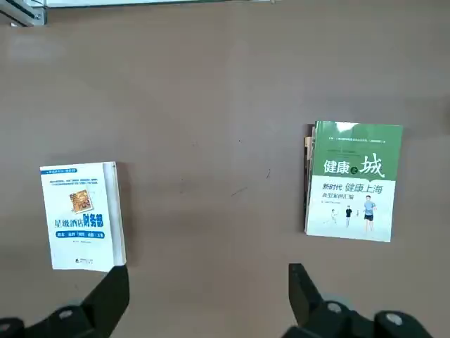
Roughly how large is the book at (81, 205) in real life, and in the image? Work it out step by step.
Real size: about 23.3 cm
Edges: (77, 164), (89, 269)
Apparent size = sqrt((89 - 77)^2 + (269 - 164)^2) = 106 px
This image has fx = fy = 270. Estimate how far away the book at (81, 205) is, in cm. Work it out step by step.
Depth = focal length * real size / apparent size = 270 * 23.3 / 106 = 59.3 cm
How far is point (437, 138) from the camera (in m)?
0.584
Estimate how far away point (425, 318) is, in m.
0.614
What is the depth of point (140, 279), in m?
0.638
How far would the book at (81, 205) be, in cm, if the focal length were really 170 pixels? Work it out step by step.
Depth = focal length * real size / apparent size = 170 * 23.3 / 106 = 37.4 cm
